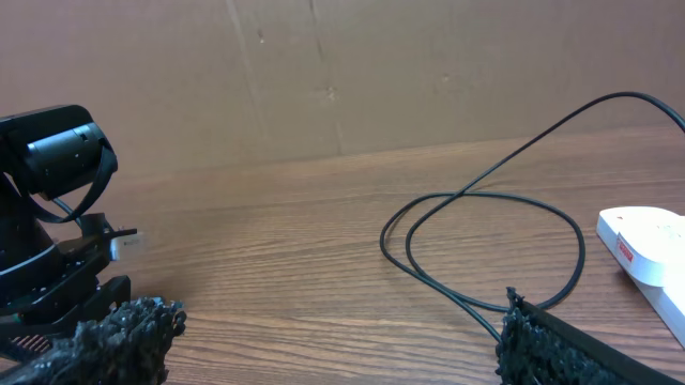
The Euclidean distance from the gripper fingertips to the white plug block at (x=640, y=231) is 308 mm.
